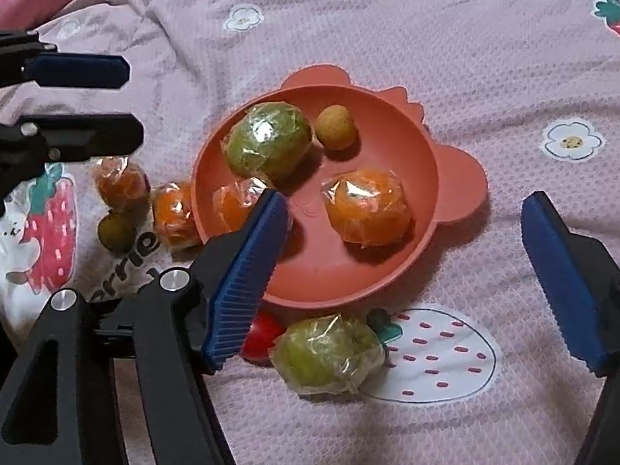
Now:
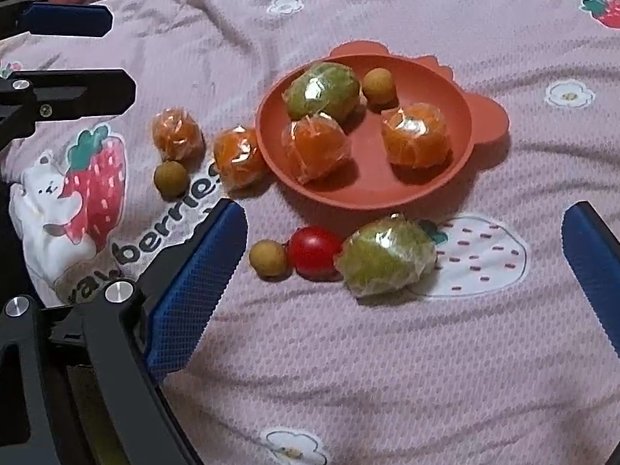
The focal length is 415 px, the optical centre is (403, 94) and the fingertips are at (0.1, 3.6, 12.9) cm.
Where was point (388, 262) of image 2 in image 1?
[319, 373]
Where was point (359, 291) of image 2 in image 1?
[295, 390]
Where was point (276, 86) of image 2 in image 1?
[217, 130]
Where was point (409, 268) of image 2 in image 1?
[345, 380]
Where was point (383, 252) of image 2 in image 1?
[315, 361]
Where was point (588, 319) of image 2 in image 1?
[560, 433]
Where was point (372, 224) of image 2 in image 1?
[305, 323]
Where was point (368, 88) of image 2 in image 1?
[321, 133]
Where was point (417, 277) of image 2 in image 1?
[356, 385]
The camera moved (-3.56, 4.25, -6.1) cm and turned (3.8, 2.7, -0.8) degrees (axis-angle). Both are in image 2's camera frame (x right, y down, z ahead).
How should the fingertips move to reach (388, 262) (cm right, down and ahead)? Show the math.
Match in image 1: (319, 373)
Lens distortion: too large to triangulate
Depth ~ 19.4 cm
Right of the camera ~ -0.8 cm
Down from the camera ~ 8.3 cm
Offset = (right, down, depth) - fingertips = (-0.8, 8.3, 19.4) - (0.1, 3.6, 12.9) = (-0.9, 4.7, 6.5) cm
If I closed now, would that point be between the fingertips? no
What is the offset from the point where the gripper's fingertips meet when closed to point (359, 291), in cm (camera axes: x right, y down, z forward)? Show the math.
Match in image 1: (295, 390)
Lens distortion: too large to triangulate
Depth ~ 19.9 cm
Right of the camera ~ -2.3 cm
Down from the camera ~ 10.3 cm
Offset = (right, down, depth) - fingertips = (-2.3, 10.3, 19.9) - (0.1, 3.6, 12.9) = (-2.4, 6.7, 7.0) cm
If I closed now, would that point be between the fingertips? no
